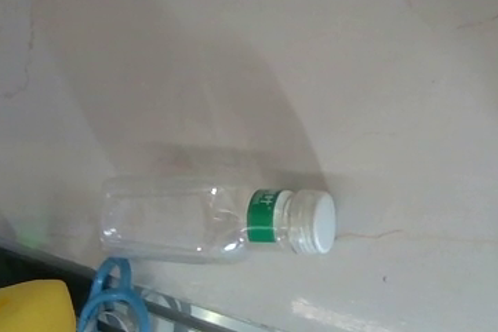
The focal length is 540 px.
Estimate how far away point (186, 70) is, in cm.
43.8
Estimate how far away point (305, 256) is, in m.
0.371
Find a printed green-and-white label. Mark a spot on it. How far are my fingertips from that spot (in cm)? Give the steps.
Where the fingertips would meet: pixel (312, 310), depth ≈ 9.4 cm
Printed green-and-white label: pixel (260, 214), depth ≈ 34.4 cm
Ahead = object depth - fingertip depth = 34.4 - 9.4 = 25.0 cm
Right of the fingertips ≈ -3.0 cm
Down from the fingertips ≈ 2.8 cm
Total distance = √(ahead² + right² + down²) = √(25.0² + (-3.0)² + 2.8²) = 25.3 cm
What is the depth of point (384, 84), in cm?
35.6
